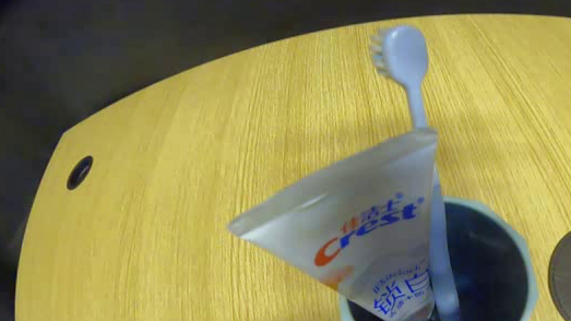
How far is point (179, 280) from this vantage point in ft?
1.063

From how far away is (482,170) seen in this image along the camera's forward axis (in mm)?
274

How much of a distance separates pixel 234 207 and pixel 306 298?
0.454 ft

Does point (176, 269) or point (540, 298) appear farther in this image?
point (176, 269)

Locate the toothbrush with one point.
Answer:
(411, 80)

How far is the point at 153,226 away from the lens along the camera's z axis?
39.3cm

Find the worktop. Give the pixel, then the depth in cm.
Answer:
[180,261], 33.9 cm

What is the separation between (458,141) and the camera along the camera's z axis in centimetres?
30.6

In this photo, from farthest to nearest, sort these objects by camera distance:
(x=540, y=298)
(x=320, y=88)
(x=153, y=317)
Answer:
1. (x=320, y=88)
2. (x=153, y=317)
3. (x=540, y=298)

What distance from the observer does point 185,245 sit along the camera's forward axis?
351mm

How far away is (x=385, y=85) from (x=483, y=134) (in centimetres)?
14.2

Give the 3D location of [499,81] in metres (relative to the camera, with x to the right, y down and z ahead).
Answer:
(0.239, -0.122, 0.357)

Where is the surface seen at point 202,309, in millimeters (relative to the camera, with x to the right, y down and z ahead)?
(-86, 140, 288)

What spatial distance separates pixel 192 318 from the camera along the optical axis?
28.7 cm

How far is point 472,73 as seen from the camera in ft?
1.236

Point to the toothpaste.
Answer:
(359, 222)

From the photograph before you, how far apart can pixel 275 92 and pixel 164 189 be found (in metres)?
0.195

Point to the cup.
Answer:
(494, 295)

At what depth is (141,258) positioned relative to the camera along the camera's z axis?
370 mm

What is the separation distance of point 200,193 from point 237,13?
264mm

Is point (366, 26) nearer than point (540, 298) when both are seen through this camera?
No
